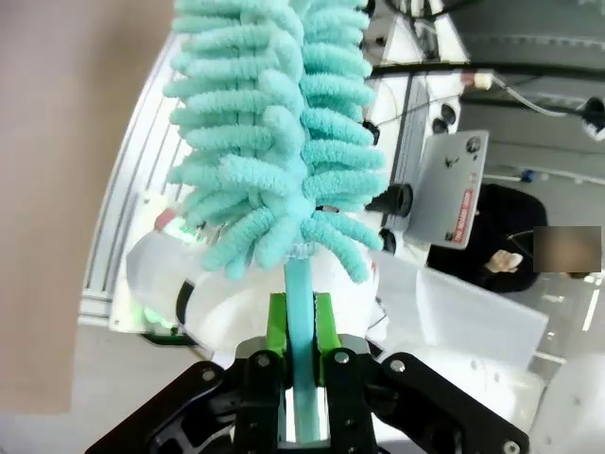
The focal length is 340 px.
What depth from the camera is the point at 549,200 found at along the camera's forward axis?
6.563 ft

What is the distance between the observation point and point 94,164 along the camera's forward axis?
1.092 feet

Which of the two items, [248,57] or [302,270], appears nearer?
[248,57]

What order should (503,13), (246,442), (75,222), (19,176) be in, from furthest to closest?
(503,13) → (75,222) → (19,176) → (246,442)

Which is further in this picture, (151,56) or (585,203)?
(585,203)

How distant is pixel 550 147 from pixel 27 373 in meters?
2.920

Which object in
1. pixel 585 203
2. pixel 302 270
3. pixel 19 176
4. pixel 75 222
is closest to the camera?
pixel 302 270

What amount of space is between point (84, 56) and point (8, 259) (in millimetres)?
238

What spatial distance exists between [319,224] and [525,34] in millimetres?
3355

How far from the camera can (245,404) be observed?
8.8 centimetres

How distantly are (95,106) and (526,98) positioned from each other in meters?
2.903

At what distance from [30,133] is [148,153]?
0.246 meters

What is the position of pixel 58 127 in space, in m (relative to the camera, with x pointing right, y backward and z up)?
(-0.263, -0.291, 0.113)

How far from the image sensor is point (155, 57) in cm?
35.5

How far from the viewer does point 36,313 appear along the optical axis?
304mm

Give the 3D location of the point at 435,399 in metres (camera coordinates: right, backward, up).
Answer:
(0.038, -0.086, -0.048)

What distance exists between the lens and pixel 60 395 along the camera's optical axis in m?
0.330

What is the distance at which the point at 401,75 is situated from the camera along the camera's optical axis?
48.1 centimetres

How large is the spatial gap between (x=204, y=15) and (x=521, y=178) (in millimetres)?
2639

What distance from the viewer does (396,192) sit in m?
0.775

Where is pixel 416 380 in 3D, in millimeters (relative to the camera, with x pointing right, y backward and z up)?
(35, -94, -45)

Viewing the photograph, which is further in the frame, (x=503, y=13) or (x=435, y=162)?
(x=503, y=13)

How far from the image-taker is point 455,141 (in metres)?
0.943
